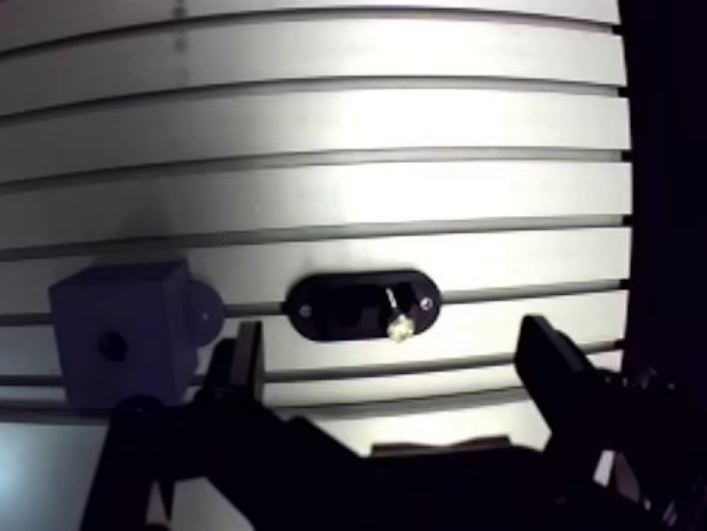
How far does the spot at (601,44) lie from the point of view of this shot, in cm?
35.8 cm
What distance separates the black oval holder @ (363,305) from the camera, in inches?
13.9 in
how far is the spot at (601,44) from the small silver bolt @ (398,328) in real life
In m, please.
0.265 m
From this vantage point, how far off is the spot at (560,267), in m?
0.384 m
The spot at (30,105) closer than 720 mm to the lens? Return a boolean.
true
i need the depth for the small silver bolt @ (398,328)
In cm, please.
32.5 cm
